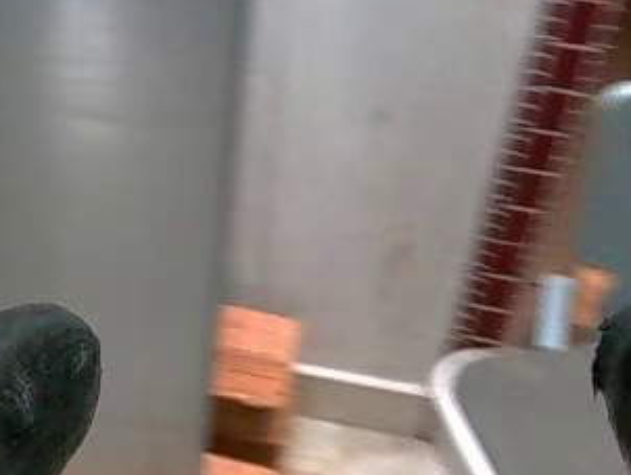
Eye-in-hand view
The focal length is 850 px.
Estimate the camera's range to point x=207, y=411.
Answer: 74.0 cm
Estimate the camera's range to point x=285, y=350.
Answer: 103.6 cm
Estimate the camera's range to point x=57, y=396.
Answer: 8.8 cm
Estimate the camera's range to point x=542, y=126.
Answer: 96.9 cm
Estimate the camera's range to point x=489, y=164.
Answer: 102.4 cm
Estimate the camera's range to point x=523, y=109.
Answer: 97.1 cm
